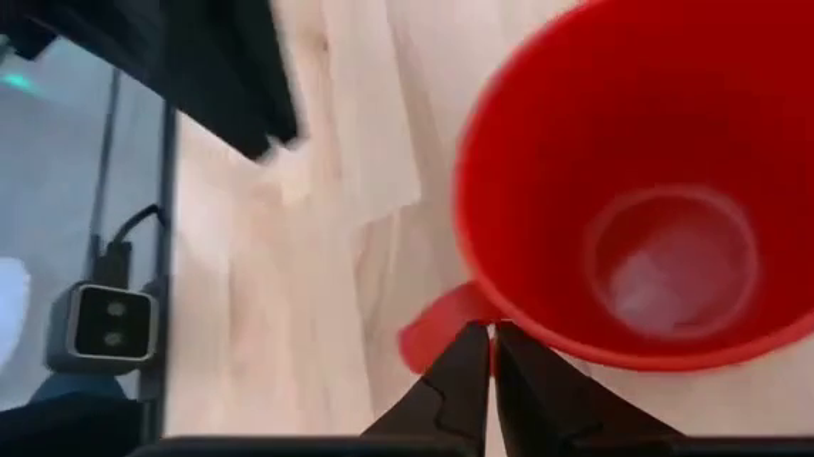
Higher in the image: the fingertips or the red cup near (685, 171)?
The red cup near (685, 171)

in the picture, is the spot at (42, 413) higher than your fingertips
No

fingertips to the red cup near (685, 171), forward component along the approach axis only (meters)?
0.050 m

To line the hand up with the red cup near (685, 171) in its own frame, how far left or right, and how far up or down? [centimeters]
Right: 6.3 cm / up: 3.0 cm

